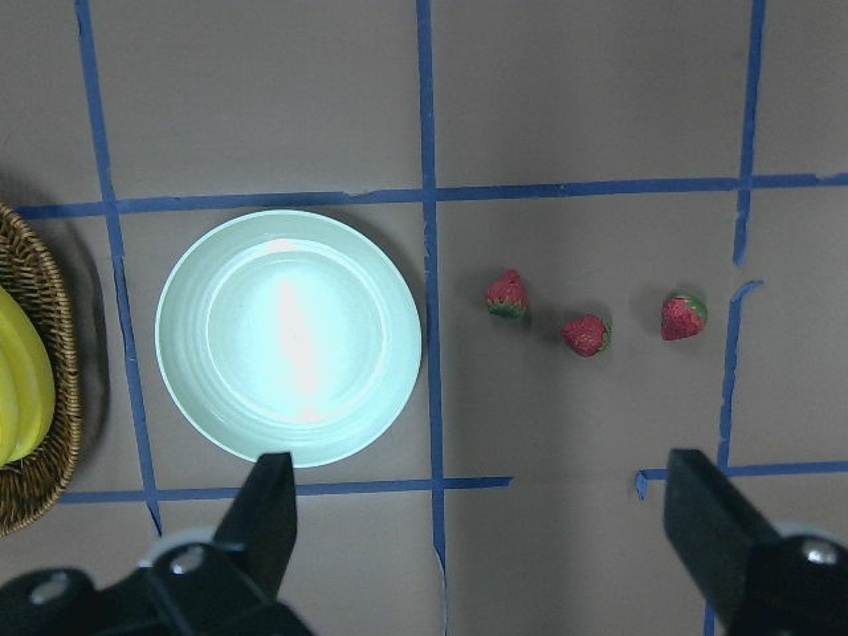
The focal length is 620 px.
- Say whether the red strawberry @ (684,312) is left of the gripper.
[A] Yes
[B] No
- B
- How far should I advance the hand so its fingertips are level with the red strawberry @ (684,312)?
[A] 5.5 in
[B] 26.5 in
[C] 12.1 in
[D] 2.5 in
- C
